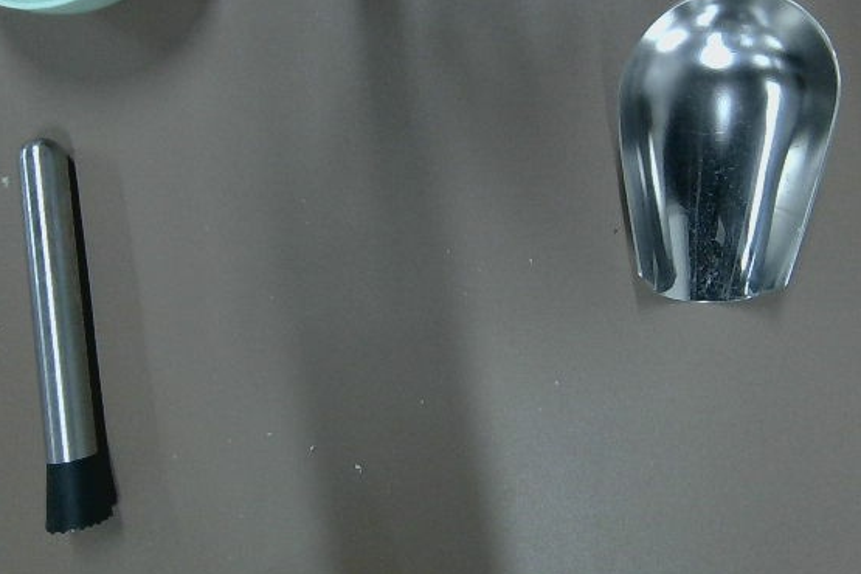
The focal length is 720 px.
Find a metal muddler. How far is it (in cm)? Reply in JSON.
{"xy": [81, 500], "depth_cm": 37.1}
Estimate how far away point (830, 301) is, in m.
0.35
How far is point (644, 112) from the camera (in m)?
0.33
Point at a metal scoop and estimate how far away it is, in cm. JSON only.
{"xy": [729, 82], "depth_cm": 32.7}
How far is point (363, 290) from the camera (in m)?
0.38
